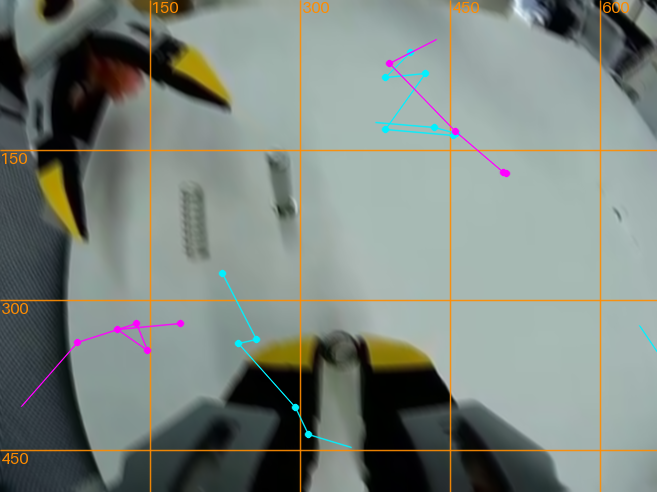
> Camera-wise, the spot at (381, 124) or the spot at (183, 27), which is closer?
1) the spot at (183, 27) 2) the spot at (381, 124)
2
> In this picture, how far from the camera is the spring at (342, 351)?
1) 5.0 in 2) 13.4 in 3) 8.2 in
1
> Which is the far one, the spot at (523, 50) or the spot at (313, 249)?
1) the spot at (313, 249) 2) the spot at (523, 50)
2
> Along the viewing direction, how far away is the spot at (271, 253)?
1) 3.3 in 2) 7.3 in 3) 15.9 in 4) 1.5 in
2
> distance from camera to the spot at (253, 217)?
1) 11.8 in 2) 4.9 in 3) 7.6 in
3
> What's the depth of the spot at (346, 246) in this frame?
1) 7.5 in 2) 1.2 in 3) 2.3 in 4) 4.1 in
1
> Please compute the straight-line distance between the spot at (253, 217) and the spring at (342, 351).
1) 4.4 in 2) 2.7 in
1
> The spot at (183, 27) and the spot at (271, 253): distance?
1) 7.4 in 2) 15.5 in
2
